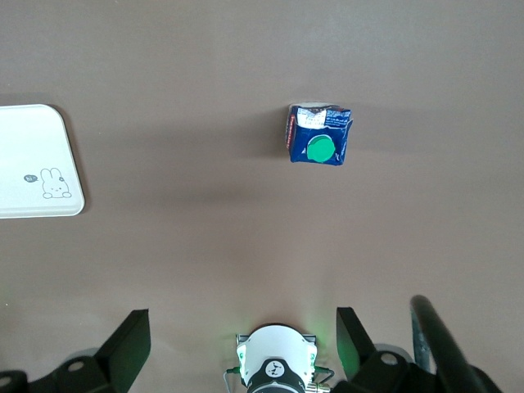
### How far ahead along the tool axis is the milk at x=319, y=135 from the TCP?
22.4 cm

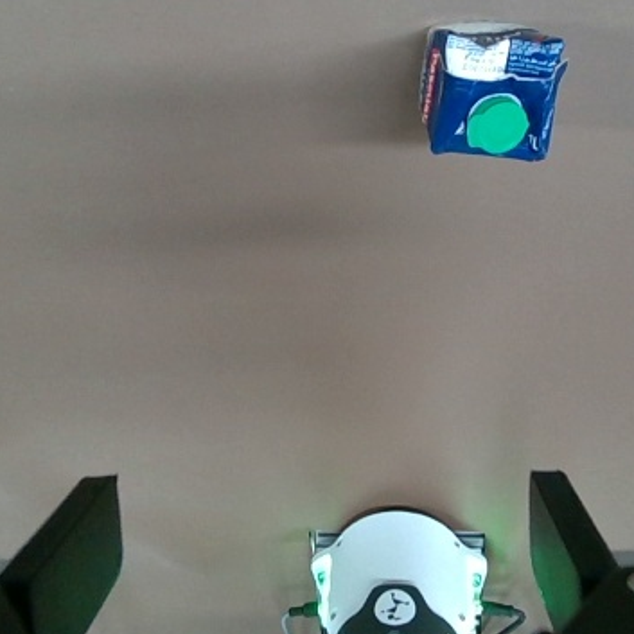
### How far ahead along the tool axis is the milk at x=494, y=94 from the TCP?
22.4 cm

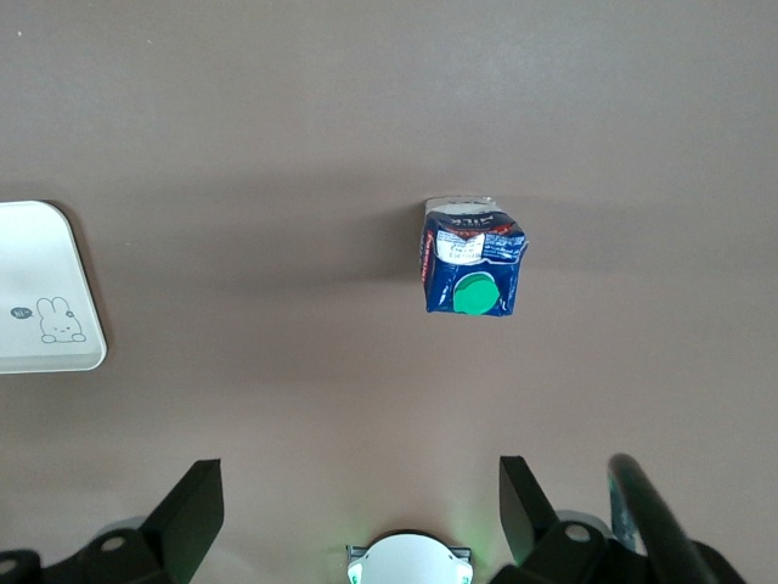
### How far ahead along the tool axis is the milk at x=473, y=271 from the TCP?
18.3 cm

